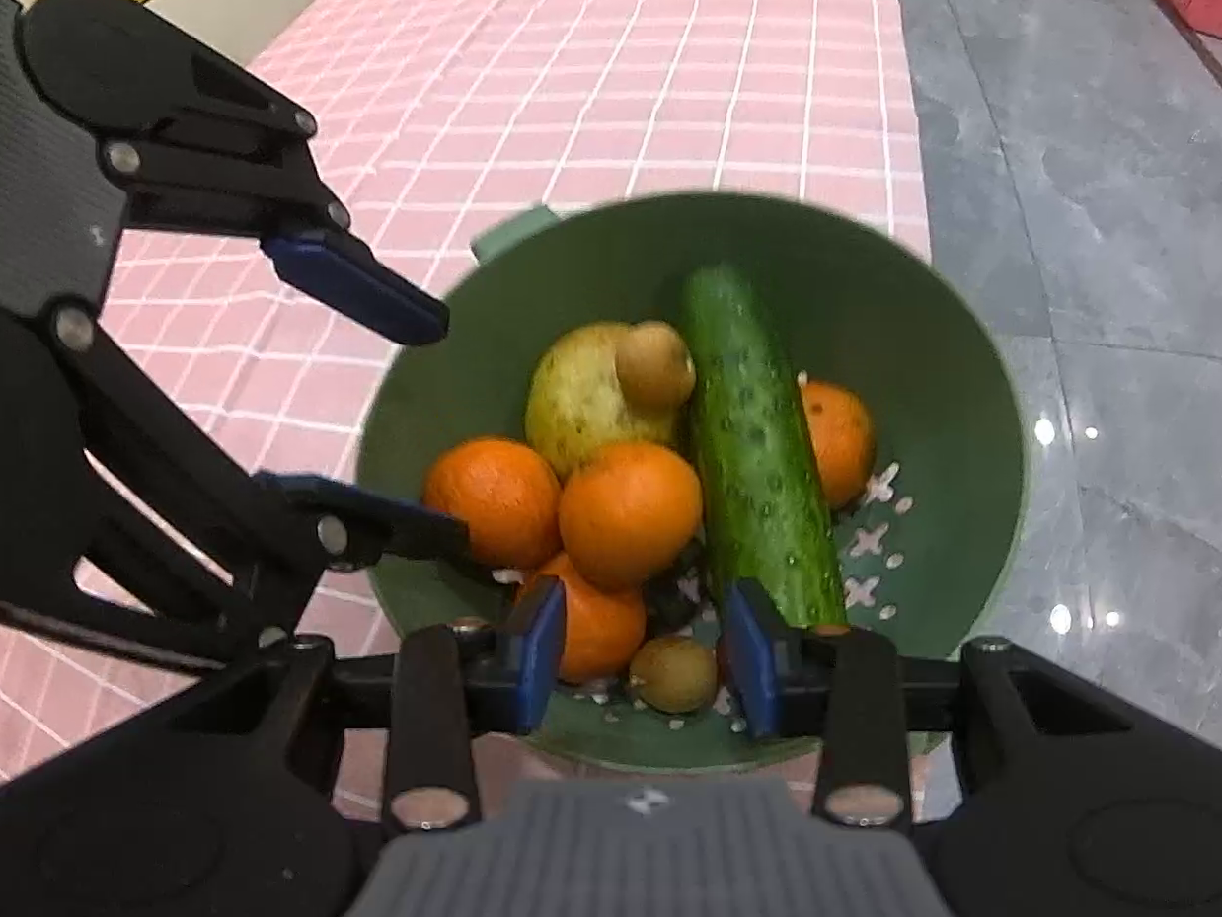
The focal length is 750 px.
(1) To stop the cucumber from being pushed sideways into the yellow-green fruit @ [579, 411], which side of the cucumber should a stopper go on, right or left, as the camera sees it?
Solution: Left
(2) If a pan meant to centre the green bowl @ [865, 318] went the wrong way, which edge of the view would the green bowl @ [865, 318] drift toward, right or left?
Solution: Right
(3) If the yellow-green fruit @ [579, 411] were packed so it is in the same image column as the cucumber, would that mean pushing it left?
Solution: No
(4) Someone facing the camera is told to glance toward the green bowl @ [865, 318]. With 12 o'clock straight ahead, should they glance nearer 3 o'clock or 9 o'clock?
Solution: 9 o'clock
